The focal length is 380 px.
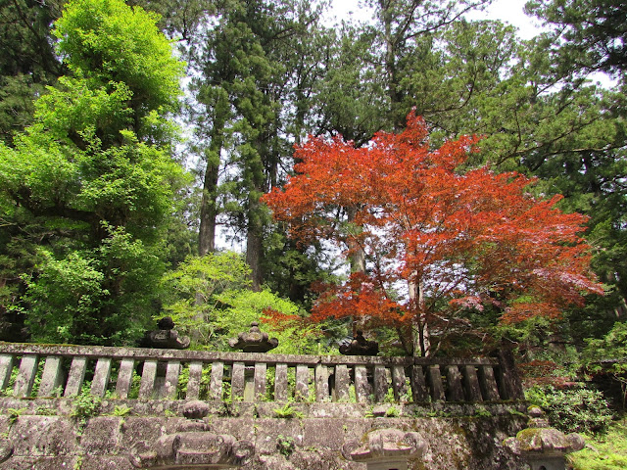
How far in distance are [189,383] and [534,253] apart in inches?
194

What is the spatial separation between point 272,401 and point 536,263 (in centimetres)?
407

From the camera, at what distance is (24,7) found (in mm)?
11945

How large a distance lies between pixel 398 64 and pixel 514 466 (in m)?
14.1

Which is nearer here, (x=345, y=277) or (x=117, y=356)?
(x=117, y=356)

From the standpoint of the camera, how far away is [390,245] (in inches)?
260

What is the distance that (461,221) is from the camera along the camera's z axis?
17.6 feet

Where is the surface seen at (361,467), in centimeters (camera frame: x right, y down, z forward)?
(58, 277, 453)

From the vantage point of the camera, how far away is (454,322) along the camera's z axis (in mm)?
6648

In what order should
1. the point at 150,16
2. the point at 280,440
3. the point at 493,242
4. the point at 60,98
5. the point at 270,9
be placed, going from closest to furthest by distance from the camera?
the point at 280,440, the point at 493,242, the point at 60,98, the point at 150,16, the point at 270,9

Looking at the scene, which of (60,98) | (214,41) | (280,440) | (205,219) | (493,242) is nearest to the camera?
(280,440)

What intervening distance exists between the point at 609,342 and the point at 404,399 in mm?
5512

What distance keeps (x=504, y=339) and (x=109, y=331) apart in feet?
20.6

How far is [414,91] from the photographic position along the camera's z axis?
1360 centimetres

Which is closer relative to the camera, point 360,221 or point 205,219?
point 360,221

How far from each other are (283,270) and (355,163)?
9.74 meters

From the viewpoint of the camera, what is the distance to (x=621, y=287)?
10891mm

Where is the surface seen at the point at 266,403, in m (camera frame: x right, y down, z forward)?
(-0.58, 2.10, 4.71)

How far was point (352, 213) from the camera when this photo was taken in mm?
8469

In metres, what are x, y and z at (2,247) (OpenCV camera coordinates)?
(-8.64, 0.34, 10.54)

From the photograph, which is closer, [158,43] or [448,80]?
[158,43]

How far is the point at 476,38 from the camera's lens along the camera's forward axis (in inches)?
511

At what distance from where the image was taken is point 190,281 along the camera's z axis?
8961 millimetres
